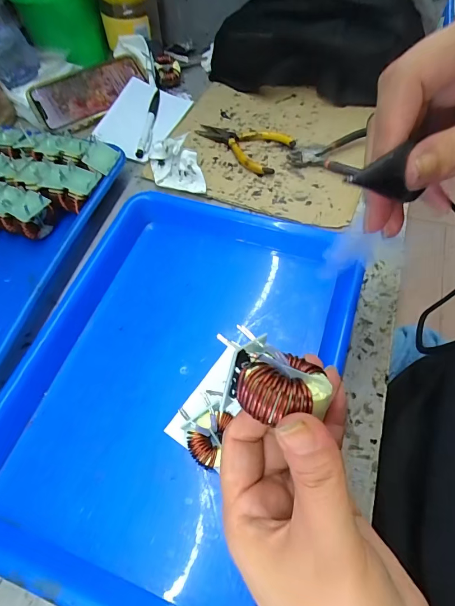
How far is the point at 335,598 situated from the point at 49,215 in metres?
0.402

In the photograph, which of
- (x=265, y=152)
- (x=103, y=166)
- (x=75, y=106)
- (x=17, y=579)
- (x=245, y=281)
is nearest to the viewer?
(x=17, y=579)

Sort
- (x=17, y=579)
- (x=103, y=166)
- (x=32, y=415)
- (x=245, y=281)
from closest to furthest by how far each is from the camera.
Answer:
(x=17, y=579)
(x=32, y=415)
(x=245, y=281)
(x=103, y=166)

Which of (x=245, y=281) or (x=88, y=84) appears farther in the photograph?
(x=88, y=84)

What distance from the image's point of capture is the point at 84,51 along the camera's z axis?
0.550 meters

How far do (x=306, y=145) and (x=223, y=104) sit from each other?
0.461 feet

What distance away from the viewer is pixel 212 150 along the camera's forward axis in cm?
44.3

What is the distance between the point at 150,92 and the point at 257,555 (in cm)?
54.5

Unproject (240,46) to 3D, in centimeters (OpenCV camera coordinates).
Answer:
(1.8, -35.0, 47.5)

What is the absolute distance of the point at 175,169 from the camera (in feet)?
1.375

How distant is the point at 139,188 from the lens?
41.6 centimetres

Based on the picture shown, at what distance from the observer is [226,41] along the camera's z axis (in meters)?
0.475

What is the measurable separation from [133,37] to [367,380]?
560 mm

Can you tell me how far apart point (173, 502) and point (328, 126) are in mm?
453

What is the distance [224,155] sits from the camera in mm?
437

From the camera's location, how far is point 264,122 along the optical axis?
46.1 centimetres

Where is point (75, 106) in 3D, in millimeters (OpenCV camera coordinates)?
(-212, -273, 484)

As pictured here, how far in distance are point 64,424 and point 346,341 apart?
0.808ft

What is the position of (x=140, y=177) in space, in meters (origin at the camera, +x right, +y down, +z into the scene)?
(-0.107, -0.154, 0.427)

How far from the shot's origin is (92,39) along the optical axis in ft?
1.763

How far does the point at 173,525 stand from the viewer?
24.8cm

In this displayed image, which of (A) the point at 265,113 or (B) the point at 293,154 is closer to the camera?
(B) the point at 293,154

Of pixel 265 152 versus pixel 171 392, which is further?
pixel 265 152
